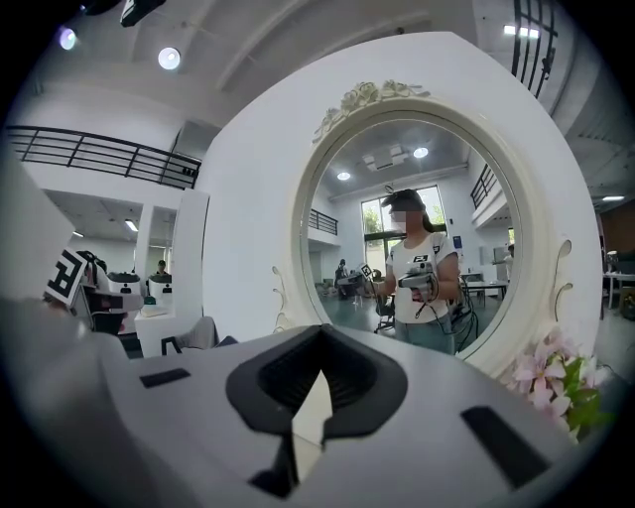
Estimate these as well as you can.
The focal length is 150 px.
Q1. Which is at a greater distance from the camera, the surface at 355,150 or the surface at 191,198?
A1. surface at 191,198

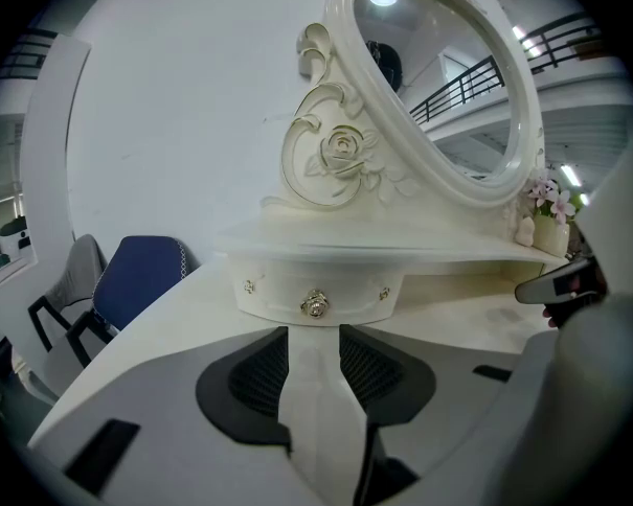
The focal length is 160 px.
Q2. Which is at a greater distance from the camera, the surface at 355,328 or the surface at 319,135?
A2. surface at 319,135

